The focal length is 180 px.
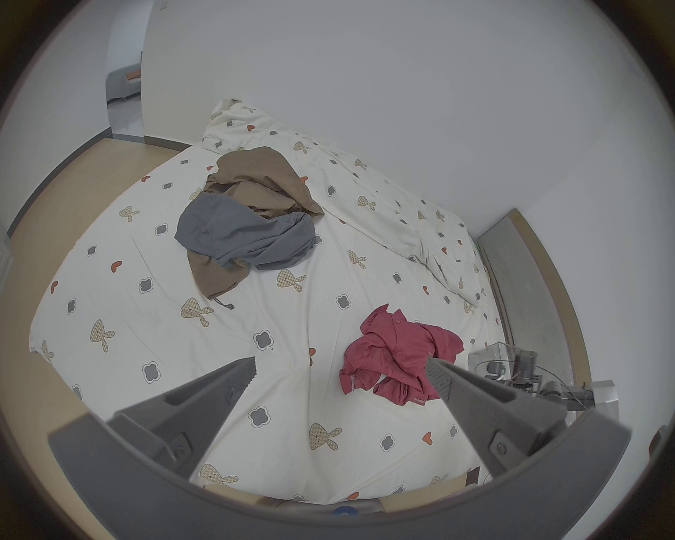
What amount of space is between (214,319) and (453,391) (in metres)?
0.459

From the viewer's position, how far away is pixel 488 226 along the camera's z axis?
1178mm

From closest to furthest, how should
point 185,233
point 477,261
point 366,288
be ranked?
point 185,233 < point 366,288 < point 477,261

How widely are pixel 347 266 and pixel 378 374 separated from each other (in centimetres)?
34.2

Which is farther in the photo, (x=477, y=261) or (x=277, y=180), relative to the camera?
(x=477, y=261)

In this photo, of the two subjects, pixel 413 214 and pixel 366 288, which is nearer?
pixel 366 288

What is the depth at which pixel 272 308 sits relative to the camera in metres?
0.440

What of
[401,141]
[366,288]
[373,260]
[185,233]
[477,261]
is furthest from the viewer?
[477,261]

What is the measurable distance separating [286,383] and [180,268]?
1.293 ft

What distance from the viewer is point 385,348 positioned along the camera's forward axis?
16.99 inches

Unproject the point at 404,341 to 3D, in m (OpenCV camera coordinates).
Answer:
(0.173, 0.183, 0.437)

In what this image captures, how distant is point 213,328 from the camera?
14.05 inches

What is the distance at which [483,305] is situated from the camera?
0.844 m

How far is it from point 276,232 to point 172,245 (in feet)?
1.029

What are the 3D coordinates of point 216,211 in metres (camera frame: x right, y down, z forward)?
(-0.292, -0.142, 0.380)

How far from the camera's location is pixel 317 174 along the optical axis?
2.490 feet

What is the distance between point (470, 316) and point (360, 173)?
910 mm

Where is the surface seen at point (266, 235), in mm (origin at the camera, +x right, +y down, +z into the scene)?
(-174, -86, 426)

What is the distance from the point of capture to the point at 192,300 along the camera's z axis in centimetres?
36.5

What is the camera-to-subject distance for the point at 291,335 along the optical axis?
422mm

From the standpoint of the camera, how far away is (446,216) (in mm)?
1077

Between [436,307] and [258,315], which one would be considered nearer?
[258,315]

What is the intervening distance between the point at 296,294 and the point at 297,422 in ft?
1.034
